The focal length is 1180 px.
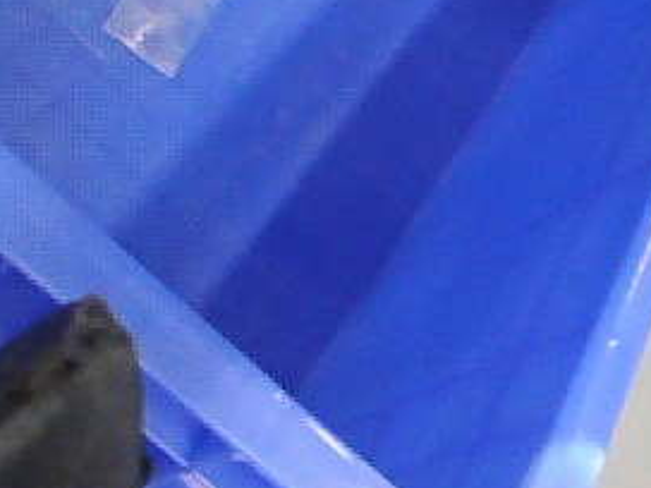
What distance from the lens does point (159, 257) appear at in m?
0.400

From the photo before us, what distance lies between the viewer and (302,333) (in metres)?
0.419

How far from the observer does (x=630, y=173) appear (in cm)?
32.4

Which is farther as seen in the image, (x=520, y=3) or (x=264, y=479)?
(x=520, y=3)

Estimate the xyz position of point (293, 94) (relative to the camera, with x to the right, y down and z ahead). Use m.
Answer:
(-0.013, -0.057, 0.452)

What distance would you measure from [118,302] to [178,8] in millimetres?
247

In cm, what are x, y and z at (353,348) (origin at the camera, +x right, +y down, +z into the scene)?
(1.0, 3.5, 40.7)

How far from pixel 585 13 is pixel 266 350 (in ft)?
0.682

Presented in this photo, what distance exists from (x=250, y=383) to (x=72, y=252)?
3.8cm

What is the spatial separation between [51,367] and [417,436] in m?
0.219

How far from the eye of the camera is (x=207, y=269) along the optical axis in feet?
1.338

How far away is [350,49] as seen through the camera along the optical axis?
0.475 m

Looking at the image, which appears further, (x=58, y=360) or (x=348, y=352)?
(x=348, y=352)

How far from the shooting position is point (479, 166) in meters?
0.450

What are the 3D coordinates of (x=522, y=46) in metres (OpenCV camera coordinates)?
(0.089, -0.089, 0.525)

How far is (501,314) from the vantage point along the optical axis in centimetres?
32.5

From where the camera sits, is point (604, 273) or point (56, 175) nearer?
point (604, 273)

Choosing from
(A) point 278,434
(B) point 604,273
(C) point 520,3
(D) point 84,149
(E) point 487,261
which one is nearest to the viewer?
(A) point 278,434

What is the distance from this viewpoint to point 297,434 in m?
0.218

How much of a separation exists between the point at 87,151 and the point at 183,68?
0.170 ft

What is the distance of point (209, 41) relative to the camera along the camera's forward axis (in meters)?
0.438

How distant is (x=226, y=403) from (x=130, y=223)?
0.635ft

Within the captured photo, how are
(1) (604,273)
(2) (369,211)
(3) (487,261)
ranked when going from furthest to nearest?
(2) (369,211)
(3) (487,261)
(1) (604,273)
